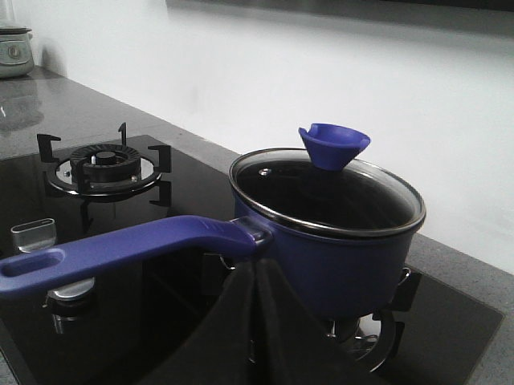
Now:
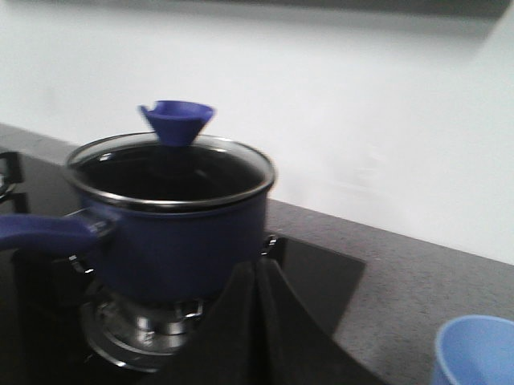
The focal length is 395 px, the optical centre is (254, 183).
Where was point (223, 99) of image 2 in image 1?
[361, 117]
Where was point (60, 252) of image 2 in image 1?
[223, 252]
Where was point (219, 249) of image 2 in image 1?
[361, 278]
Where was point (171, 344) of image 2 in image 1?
hidden
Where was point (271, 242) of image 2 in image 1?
[406, 276]
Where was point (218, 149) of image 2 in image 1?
[366, 176]
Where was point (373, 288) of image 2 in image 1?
[508, 344]
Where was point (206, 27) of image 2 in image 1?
[356, 45]
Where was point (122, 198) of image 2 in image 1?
[278, 214]
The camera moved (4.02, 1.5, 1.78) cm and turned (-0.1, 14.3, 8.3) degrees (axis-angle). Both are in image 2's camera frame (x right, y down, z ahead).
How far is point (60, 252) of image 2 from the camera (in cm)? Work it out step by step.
Same point in image 1: (223, 252)
Lens distortion: small
Without the rotation = (223, 252) rotated by (0.1, -14.3, -8.3) degrees = (131, 266)
Disparity in x = 131 - 60 = 71 px
Pixels from centre = 131 - 254 = -123 px
Depth = (focal length * move right - pixels from centre * move ahead) / disparity = (395 * 4.02 - (-123) * 1.78) / 71 = (1587.9 - (-218.94)) / 71 = 1806.84 / 71 = 25.4 cm
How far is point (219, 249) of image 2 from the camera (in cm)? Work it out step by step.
Same point in image 1: (361, 278)
Lens distortion: small
Without the rotation = (361, 278) rotated by (0.1, -14.3, -8.3) degrees = (272, 265)
Disparity in x = 272 - 219 = 53 px
Pixels from centre = 272 - 254 = 18 px
Depth = (focal length * move right - pixels from centre * move ahead) / disparity = (395 * 4.02 - 18 * 1.78) / 53 = (1587.9 - 32.04) / 53 = 1555.86 / 53 = 29.4 cm
